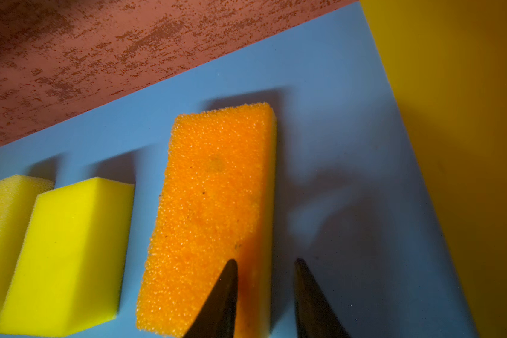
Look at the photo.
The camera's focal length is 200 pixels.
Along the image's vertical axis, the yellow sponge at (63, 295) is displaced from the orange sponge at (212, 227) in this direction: down.
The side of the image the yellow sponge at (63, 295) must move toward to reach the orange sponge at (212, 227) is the right.
